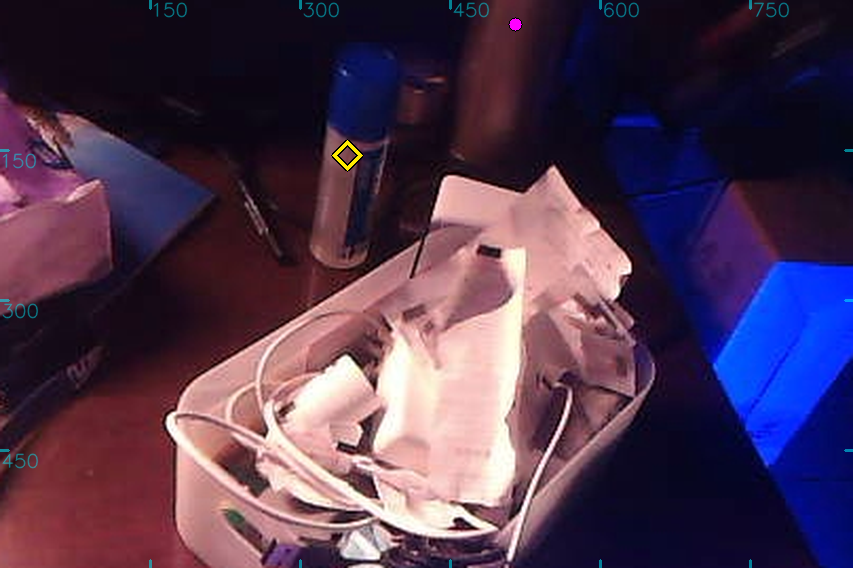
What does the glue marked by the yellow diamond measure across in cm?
3.8 cm.
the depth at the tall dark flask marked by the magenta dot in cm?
64.1 cm.
